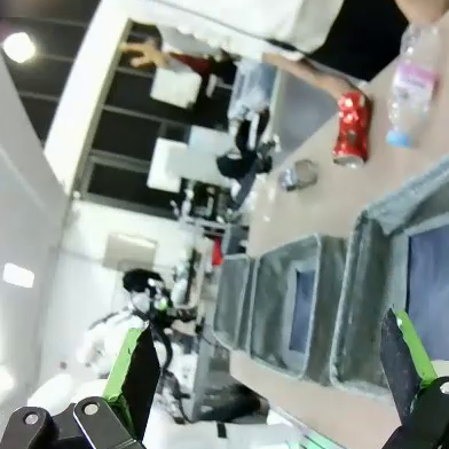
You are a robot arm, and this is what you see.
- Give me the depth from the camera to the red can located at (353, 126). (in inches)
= 26.3
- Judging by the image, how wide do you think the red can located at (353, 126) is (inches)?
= 2.0
